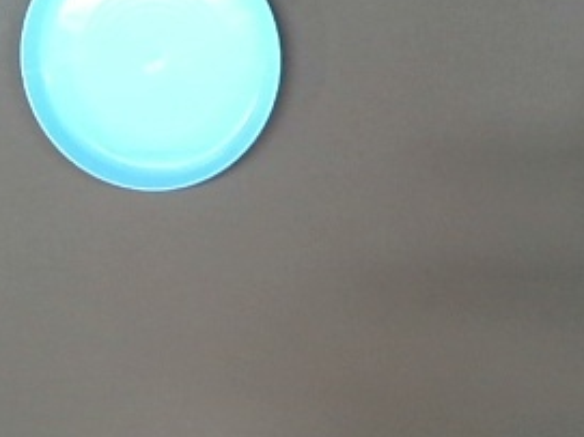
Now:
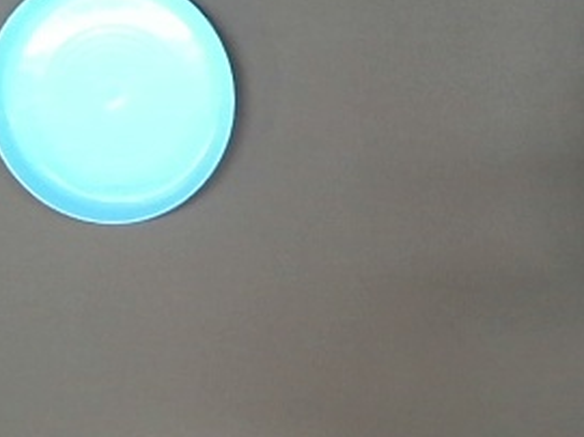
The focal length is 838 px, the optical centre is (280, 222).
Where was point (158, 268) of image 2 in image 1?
[190, 238]
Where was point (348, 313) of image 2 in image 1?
[381, 294]
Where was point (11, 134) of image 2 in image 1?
[46, 92]
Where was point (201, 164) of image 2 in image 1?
[241, 133]
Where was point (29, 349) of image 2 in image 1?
[52, 314]
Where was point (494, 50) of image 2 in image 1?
[551, 31]
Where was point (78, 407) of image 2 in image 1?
[100, 376]
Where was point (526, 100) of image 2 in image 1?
[580, 85]
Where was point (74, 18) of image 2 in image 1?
out of view
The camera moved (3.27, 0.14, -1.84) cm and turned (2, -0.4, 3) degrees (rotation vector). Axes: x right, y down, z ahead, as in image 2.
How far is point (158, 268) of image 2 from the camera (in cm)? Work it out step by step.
In image 1: (190, 238)
Lens distortion: small
With the camera's turn undone = (190, 238) rotated by (-2, 0.4, -3) degrees = (198, 272)
Parallax in x = 198 - 158 = 40 px
Pixels from centre = 198 - 280 = -82 px
Depth = (focal length × move right - pixels from centre × move ahead) / parallax = (838 × 3.27 - (-82) × (-1.84)) / 40 = (2740.26 - 150.88) / 40 = 2589.38 / 40 = 64.7 cm
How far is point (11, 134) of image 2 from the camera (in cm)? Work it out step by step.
In image 1: (46, 92)
Lens distortion: small
With the camera's turn undone = (46, 92) rotated by (-2, 0.4, -3) degrees = (48, 134)
Parallax in x = 48 - 11 = 37 px
Pixels from centre = 48 - 280 = -232 px
Depth = (focal length × move right - pixels from centre × move ahead) / parallax = (838 × 3.27 - (-232) × (-1.84)) / 37 = (2740.26 - 426.88) / 37 = 2313.38 / 37 = 62.5 cm
